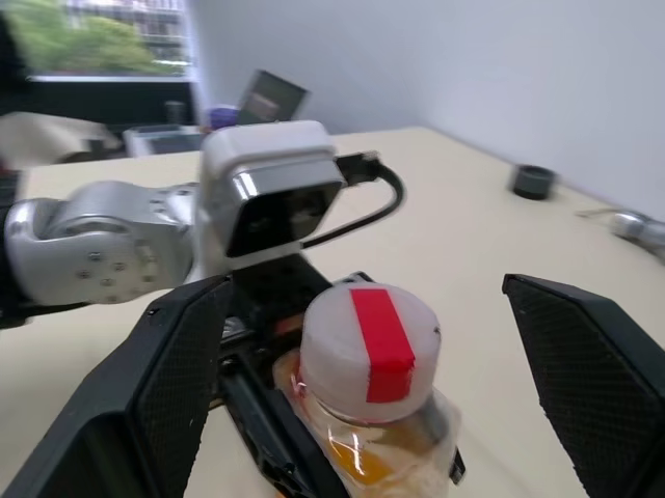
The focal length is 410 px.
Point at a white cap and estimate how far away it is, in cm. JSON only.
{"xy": [370, 347], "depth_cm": 10.3}
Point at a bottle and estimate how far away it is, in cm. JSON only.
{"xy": [356, 383], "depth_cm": 10.2}
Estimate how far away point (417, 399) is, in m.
0.112
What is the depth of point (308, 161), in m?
0.147
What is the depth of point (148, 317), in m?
0.075
